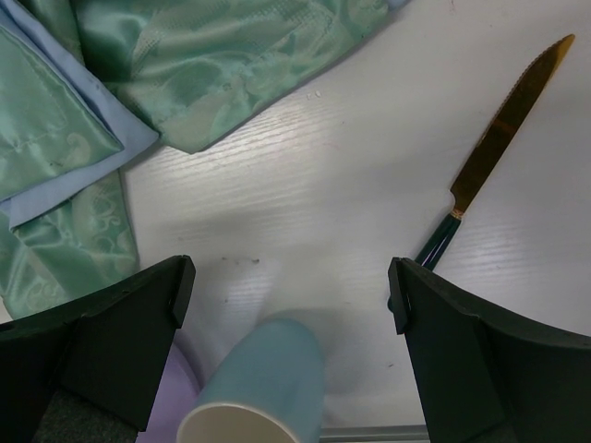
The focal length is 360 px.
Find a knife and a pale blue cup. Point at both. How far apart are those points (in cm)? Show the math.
Knife: at (520, 101), depth ≈ 21.1 cm
Pale blue cup: at (263, 396), depth ≈ 20.3 cm
Gap across the image ≈ 22.6 cm
Depth gap = 21.1 − 20.3 = 0.8 cm
Total distance = √(gap across the image² + depth gap²) = √(22.6² + 0.8²) = 22.6 cm
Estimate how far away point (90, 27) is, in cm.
23.9
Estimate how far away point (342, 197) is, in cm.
25.2
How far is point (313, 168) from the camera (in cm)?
25.0
